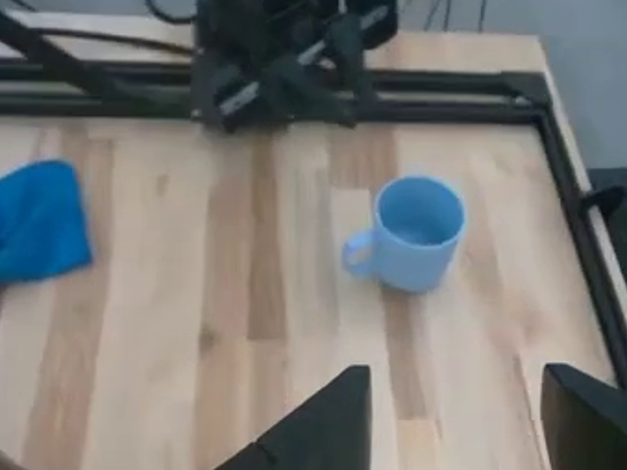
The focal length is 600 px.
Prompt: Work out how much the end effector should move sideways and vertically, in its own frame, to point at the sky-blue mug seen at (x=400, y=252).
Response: Left: 1.2 cm, then down: 11.4 cm.

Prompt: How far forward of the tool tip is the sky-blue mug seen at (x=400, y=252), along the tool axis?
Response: 43.2 cm.

